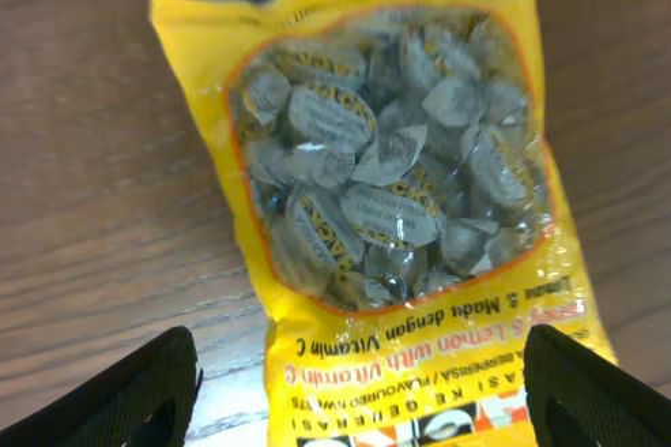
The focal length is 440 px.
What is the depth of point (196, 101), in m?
0.12
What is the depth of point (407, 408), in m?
0.12
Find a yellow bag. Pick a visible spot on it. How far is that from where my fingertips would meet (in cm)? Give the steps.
Where the fingertips would meet: at (354, 362), depth ≈ 9.5 cm
Yellow bag: at (415, 258), depth ≈ 11.7 cm
Forward = object depth - fingertip depth = 11.7 - 9.5 = 2.2 cm
Right of the fingertips ≈ 1.6 cm
Down from the fingertips ≈ -1.9 cm
Straight-line distance = √(forward² + right² + down²) = √(2.2² + 1.6² + (-1.9)²) = 3.3 cm
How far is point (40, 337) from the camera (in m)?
0.14
